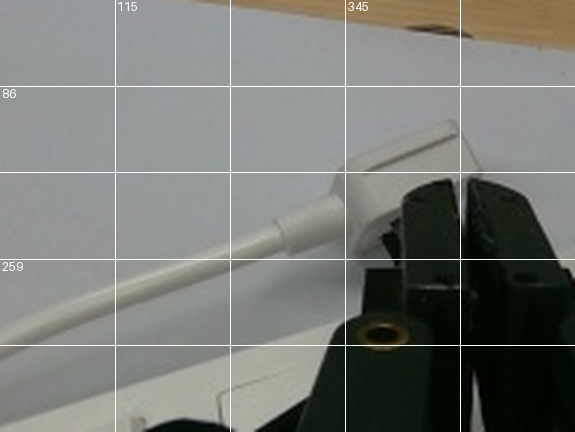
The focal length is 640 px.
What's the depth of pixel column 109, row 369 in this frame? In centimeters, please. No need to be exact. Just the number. 17
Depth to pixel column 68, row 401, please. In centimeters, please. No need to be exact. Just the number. 17
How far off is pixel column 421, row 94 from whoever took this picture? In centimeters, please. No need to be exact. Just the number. 22
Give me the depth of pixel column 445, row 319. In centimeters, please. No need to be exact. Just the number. 7
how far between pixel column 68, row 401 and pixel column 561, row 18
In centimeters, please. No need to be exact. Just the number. 25
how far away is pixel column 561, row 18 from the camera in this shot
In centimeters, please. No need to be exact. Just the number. 28
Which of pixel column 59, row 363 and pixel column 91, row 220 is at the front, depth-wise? pixel column 59, row 363
